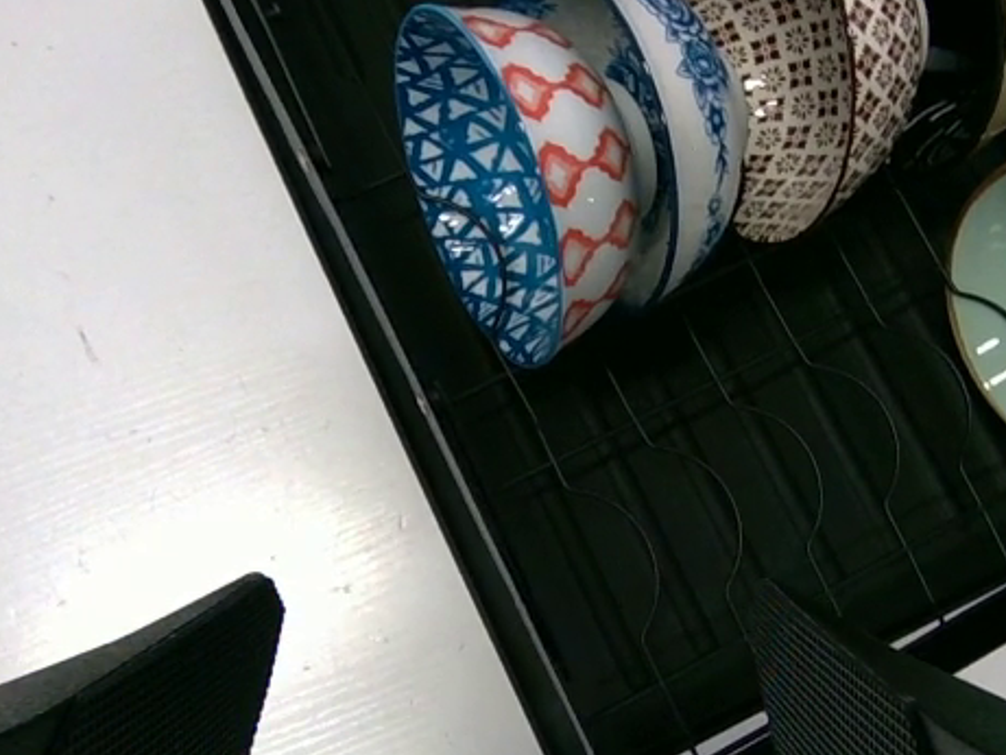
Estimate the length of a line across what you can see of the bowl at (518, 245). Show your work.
True span: about 9.6 cm
Opposite edges: (476, 9), (573, 338)
Span in pixels = sqrt((573 - 476)^2 + (338 - 9)^2) = 343 px
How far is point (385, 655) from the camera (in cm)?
35.9
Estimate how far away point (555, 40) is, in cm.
24.3
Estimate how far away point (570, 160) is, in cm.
23.4
